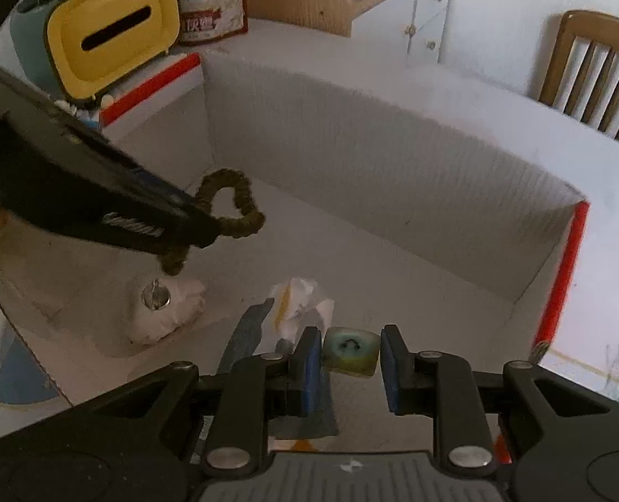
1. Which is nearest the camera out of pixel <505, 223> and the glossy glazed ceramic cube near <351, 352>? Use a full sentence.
Of pixel <505, 223> and the glossy glazed ceramic cube near <351, 352>, nearest the camera position is the glossy glazed ceramic cube near <351, 352>.
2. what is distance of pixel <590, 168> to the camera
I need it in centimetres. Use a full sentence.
The distance between the lens and pixel <590, 168> is 34.6 centimetres.
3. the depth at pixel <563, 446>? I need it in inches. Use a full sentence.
The camera is separated from pixel <563, 446> by 2.0 inches.
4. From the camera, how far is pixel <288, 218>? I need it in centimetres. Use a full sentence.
Seen from the camera, pixel <288, 218> lies at a depth of 31.2 centimetres.
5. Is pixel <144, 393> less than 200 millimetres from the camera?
Yes.
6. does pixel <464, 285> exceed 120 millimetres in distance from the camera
Yes.
